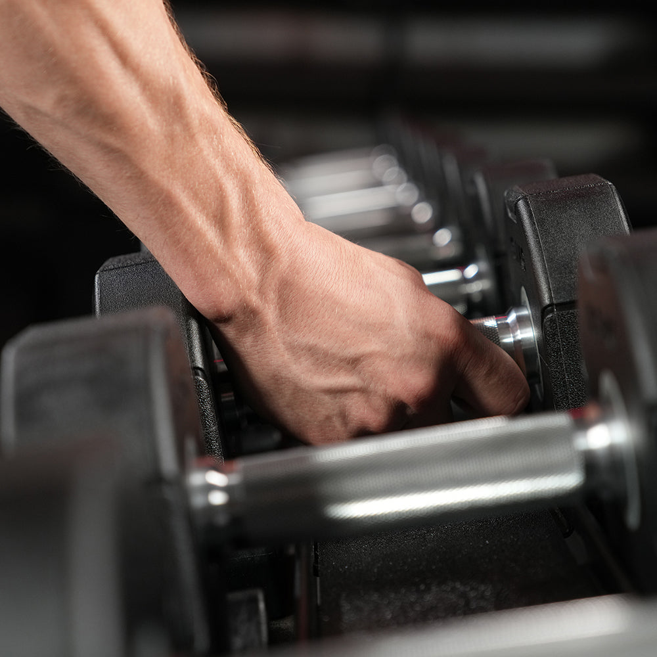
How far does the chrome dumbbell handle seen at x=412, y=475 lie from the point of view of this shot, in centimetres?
Looks like 35.3 centimetres.

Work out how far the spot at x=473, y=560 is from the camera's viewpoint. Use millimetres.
Approximately 402 millimetres.

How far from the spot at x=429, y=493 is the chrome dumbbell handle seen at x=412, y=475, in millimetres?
Roughly 7 millimetres.

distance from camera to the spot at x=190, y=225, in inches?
It's about 17.8 inches away.

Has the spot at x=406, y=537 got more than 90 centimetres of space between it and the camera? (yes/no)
No.

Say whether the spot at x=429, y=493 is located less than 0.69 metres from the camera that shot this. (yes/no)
Yes.

